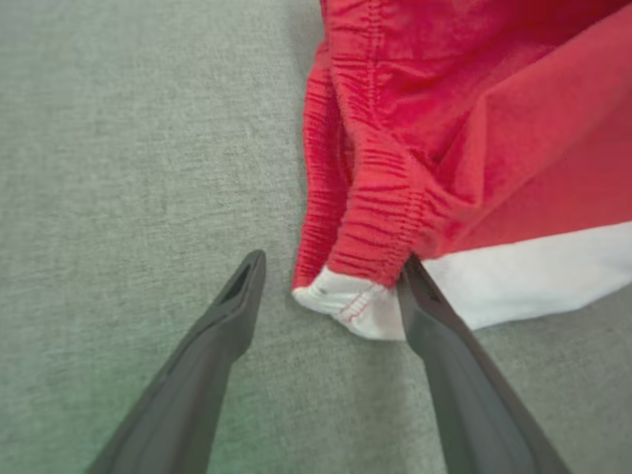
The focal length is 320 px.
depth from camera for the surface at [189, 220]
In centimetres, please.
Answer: Close to 10.4 centimetres.
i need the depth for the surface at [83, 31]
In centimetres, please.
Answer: About 14.2 centimetres from the camera.
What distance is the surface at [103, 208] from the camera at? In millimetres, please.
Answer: About 102 millimetres from the camera.
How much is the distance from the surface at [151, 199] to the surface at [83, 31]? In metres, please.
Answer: roughly 0.104 metres
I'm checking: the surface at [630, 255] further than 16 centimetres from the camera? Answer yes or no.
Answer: No.
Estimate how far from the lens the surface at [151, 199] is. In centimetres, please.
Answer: Roughly 10.6 centimetres from the viewpoint.
